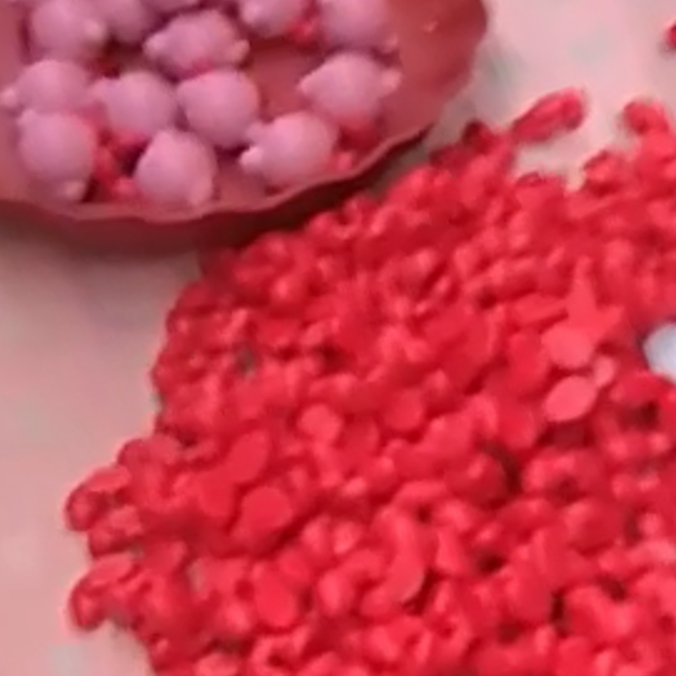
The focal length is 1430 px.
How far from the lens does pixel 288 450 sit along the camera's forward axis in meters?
0.45

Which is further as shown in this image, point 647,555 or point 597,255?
point 597,255

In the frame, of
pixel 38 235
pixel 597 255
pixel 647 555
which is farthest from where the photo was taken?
pixel 38 235

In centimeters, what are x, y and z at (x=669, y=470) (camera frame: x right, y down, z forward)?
(11.0, 4.4, 46.6)

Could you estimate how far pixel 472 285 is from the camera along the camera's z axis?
467mm

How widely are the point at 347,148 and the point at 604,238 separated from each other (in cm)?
11.7

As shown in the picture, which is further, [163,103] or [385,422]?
[163,103]

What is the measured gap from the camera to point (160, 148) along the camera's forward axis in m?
0.55

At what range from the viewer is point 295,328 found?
1.632ft

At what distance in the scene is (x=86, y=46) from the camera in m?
0.59

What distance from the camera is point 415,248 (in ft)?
1.59

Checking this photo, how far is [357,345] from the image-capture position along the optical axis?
45.5 centimetres

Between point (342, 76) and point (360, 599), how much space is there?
24.6 centimetres

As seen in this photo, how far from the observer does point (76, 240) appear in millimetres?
535

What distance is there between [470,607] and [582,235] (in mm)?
149

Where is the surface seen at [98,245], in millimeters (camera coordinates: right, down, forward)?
(-87, -34, 533)

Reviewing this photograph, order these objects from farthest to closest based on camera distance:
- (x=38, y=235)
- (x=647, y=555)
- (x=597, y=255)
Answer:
1. (x=38, y=235)
2. (x=597, y=255)
3. (x=647, y=555)

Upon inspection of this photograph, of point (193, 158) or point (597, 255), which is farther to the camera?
point (193, 158)

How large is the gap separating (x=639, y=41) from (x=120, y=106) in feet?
0.72

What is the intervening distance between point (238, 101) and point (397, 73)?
69 mm

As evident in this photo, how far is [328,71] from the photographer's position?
57.6cm

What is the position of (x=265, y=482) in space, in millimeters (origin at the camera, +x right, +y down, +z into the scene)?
(-22, 45, 447)

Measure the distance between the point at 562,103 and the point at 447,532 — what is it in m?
0.22
